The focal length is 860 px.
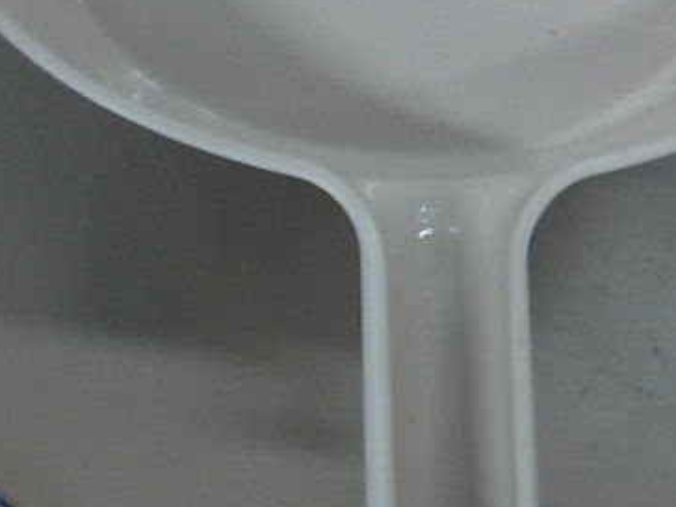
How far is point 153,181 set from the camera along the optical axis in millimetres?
266

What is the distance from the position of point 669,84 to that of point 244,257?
13.3 centimetres

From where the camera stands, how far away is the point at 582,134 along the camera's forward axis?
20.5 cm

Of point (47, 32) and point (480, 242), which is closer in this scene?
point (480, 242)

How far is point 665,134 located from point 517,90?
0.059m

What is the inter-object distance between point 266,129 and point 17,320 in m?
0.119

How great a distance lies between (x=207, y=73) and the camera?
20.7 centimetres

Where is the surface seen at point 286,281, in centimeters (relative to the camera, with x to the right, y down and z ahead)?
(-1.6, 0.9, 27.1)

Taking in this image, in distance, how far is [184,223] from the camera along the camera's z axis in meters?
0.268

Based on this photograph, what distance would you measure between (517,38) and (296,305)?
0.348ft

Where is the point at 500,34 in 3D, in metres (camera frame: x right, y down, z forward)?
(0.041, -0.055, 0.218)

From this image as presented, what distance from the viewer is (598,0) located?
218mm

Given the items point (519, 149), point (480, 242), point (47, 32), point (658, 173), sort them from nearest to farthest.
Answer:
point (480, 242)
point (47, 32)
point (519, 149)
point (658, 173)

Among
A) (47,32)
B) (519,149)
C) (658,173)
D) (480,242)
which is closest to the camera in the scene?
(480,242)

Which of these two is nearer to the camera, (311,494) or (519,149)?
(519,149)

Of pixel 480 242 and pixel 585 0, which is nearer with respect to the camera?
pixel 480 242

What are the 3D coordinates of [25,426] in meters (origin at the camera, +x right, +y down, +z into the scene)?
(-0.100, 0.055, 0.278)

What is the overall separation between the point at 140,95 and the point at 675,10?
13.1 cm

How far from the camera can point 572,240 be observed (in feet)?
0.880

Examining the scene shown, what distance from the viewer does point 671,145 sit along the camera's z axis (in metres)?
0.158

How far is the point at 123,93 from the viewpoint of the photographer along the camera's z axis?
0.172m

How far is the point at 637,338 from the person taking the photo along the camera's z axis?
0.273 meters

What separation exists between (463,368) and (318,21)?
4.13 inches
